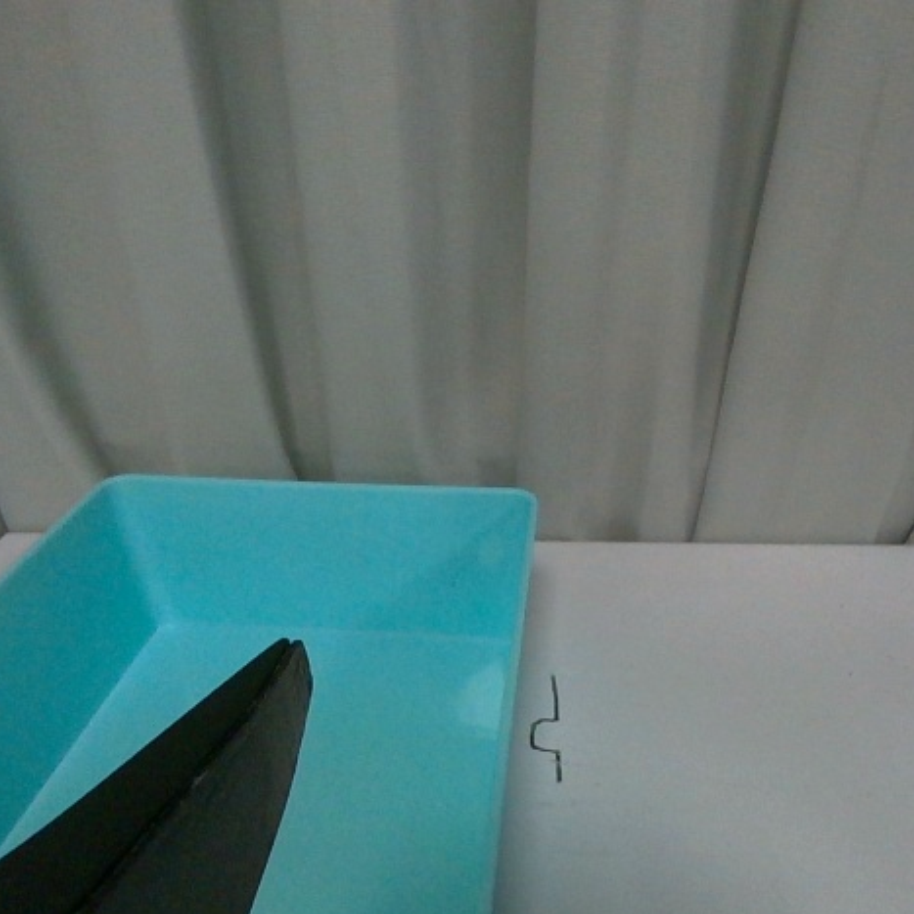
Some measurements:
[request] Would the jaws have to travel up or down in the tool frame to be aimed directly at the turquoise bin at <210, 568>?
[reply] It's down.
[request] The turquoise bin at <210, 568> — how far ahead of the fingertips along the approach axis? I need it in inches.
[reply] Looks like 11.5 inches.
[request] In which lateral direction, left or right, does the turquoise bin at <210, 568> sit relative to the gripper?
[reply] Hmm, left.
